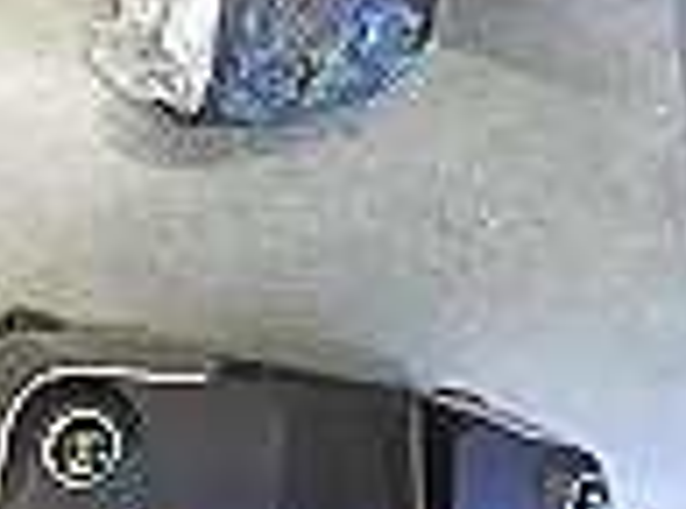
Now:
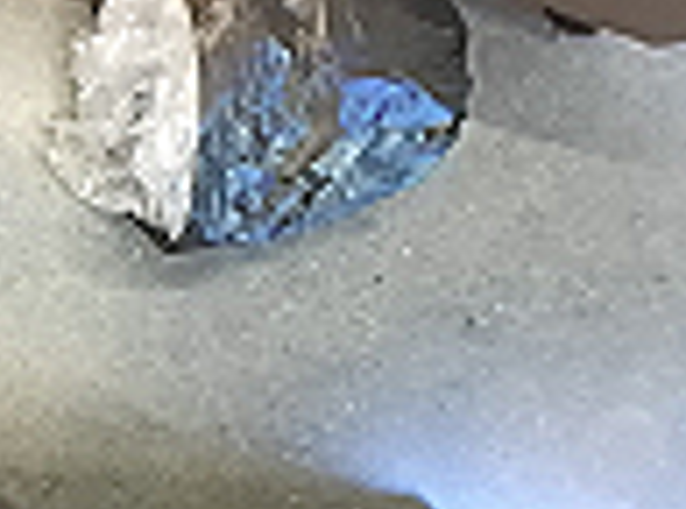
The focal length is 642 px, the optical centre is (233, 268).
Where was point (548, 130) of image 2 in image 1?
[516, 61]
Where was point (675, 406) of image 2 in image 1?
[630, 313]
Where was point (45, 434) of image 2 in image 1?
[87, 281]
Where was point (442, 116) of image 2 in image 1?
[414, 17]
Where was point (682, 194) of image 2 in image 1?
[639, 125]
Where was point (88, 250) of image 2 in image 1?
[122, 134]
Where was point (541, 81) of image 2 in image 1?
[511, 18]
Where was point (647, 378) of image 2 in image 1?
[604, 285]
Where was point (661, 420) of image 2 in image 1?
[616, 324]
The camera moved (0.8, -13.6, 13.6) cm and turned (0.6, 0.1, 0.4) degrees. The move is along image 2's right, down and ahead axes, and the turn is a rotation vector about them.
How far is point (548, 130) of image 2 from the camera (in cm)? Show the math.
Match in image 1: (516, 61)
Lens distortion: small
With the camera's turn undone = (516, 61) rotated by (-0.6, -0.1, -0.4) degrees = (512, 67)
Disparity in y = 67 − 130 = -63 px
Pixels from centre = 67 − 268 = -201 px
Depth = (focal length × move down − pixels from centre × move ahead) / disparity = (642 × (-13.6) − (-201) × 13.6) / (-63) = (-8731.2 − (-2733.6)) / (-63) = -5997.6 / (-63) = 95.2 cm
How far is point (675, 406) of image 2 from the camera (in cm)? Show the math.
Match in image 1: (630, 313)
Lens distortion: small
With the camera's turn undone = (630, 313) rotated by (-0.6, -0.1, -0.4) degrees = (629, 317)
Disparity in y = 317 − 406 = -89 px
Pixels from centre = 317 − 268 = 49 px
Depth = (focal length × move down − pixels from centre × move ahead) / disparity = (642 × (-13.6) − 49 × 13.6) / (-89) = (-8731.2 − 666.4) / (-89) = -9397.6 / (-89) = 105.6 cm
